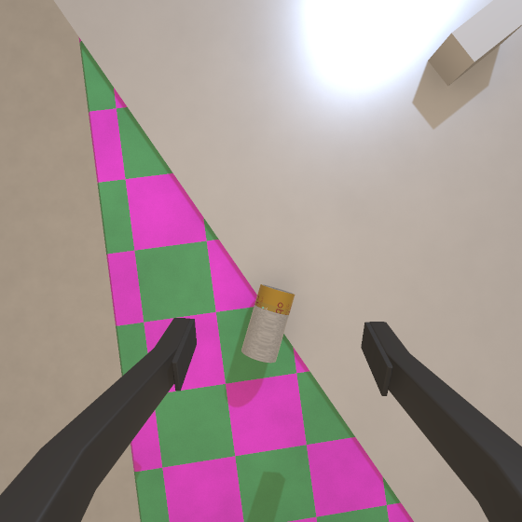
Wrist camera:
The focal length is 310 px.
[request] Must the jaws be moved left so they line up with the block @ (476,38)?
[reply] no
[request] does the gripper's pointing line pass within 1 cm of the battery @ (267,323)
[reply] no
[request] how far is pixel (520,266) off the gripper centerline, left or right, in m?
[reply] 0.193 m to the right
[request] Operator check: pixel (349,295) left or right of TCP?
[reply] right
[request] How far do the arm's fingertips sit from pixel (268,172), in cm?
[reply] 13.0 cm
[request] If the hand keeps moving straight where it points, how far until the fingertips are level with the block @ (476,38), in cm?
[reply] 12.4 cm
